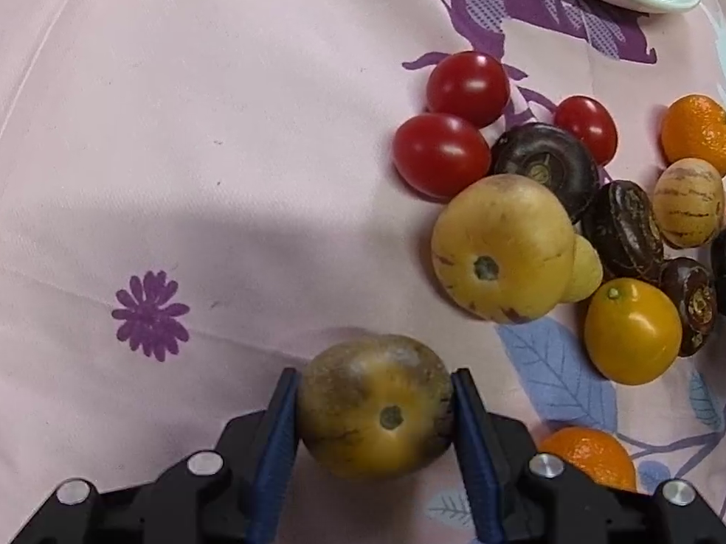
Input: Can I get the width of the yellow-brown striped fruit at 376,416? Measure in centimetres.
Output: A grasp on the yellow-brown striped fruit at 376,416 requires a jaw opening of about 3.7 centimeters.
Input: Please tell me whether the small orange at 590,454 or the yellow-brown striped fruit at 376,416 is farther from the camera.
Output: Of the two, the small orange at 590,454 and the yellow-brown striped fruit at 376,416, the farther is the small orange.
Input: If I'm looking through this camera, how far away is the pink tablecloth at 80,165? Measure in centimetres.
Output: The distance from the camera to the pink tablecloth at 80,165 is 12.8 centimeters.
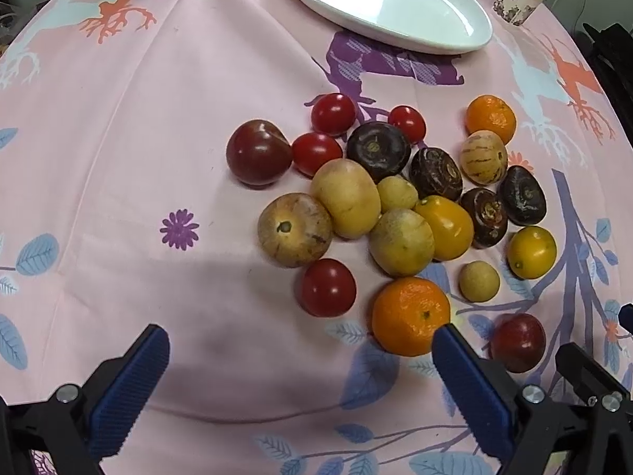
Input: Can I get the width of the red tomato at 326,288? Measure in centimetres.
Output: A grasp on the red tomato at 326,288 requires a jaw opening of about 3.2 centimeters.
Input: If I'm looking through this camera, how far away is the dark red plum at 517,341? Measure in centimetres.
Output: The distance from the camera to the dark red plum at 517,341 is 15.9 centimeters.
